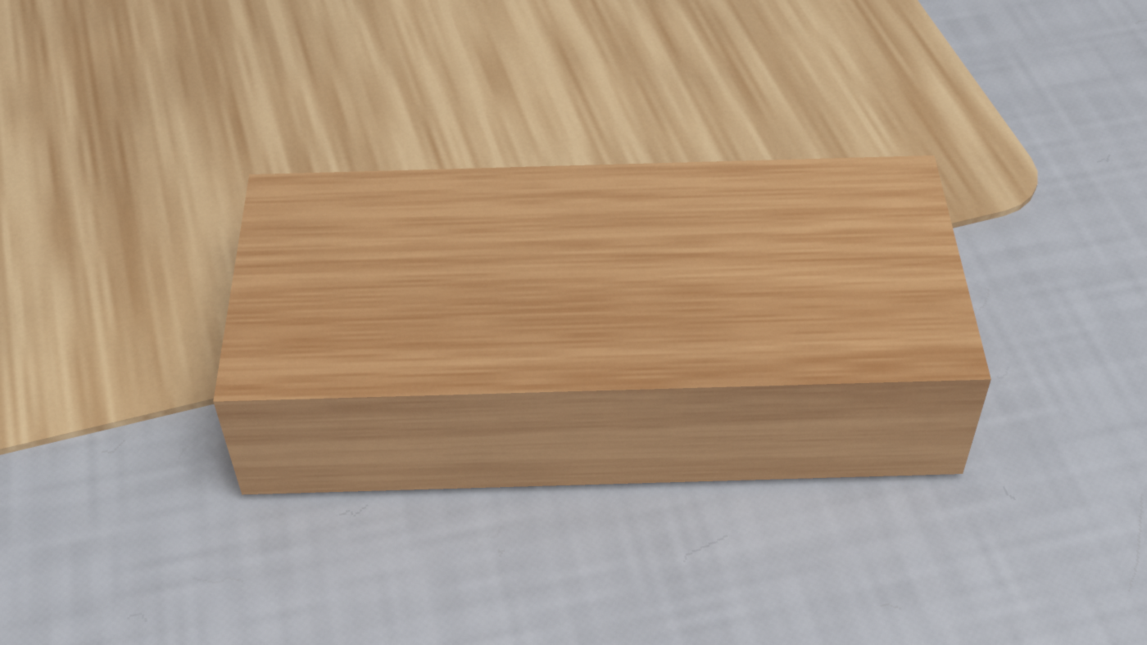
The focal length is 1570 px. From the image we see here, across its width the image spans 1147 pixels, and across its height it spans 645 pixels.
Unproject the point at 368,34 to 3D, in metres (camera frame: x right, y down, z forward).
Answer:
(-0.043, -0.060, 0.327)

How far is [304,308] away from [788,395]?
76 mm

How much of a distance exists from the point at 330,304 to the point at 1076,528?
12.3 centimetres

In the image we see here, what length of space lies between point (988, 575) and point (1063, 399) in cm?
3.9

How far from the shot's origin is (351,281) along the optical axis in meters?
0.25

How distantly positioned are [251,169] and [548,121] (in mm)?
58

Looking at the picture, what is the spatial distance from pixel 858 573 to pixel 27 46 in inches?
7.99

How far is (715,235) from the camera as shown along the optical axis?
0.834ft

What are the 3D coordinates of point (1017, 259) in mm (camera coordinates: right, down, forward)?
(81, -11, 285)

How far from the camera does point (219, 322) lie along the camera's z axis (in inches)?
10.87

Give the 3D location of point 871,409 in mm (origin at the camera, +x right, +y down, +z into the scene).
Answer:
(45, 13, 239)

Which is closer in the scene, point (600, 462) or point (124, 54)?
point (600, 462)

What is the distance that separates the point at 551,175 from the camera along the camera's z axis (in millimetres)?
264

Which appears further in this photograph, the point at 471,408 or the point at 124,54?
the point at 124,54

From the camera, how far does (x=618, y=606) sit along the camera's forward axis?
0.785 feet

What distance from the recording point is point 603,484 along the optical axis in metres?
0.25

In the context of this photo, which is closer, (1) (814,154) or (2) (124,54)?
(1) (814,154)

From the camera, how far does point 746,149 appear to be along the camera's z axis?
0.994ft

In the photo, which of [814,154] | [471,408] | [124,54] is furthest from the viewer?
[124,54]

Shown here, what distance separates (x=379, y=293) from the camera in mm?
247

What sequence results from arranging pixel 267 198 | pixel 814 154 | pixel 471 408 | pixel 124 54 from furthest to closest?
pixel 124 54 → pixel 814 154 → pixel 267 198 → pixel 471 408

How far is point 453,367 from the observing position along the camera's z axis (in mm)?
237

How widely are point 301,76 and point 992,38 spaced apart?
5.62 inches
